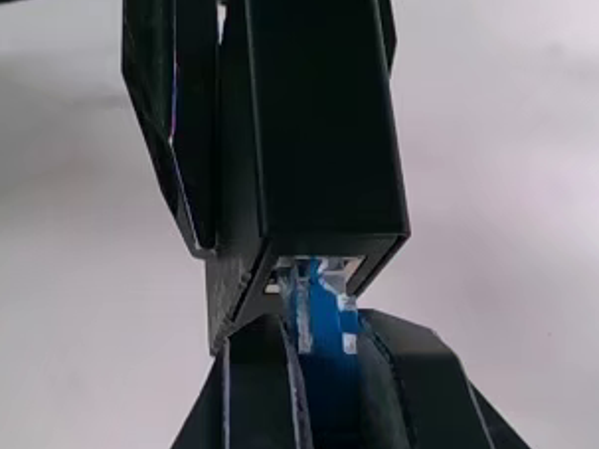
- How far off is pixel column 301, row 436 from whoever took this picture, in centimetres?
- 7 centimetres
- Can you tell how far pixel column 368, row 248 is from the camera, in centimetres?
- 10 centimetres
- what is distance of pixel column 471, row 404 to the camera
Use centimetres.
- 7 centimetres
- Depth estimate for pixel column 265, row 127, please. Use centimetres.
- 10 centimetres
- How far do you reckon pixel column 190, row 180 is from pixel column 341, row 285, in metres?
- 0.03 metres
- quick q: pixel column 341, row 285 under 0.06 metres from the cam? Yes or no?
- No
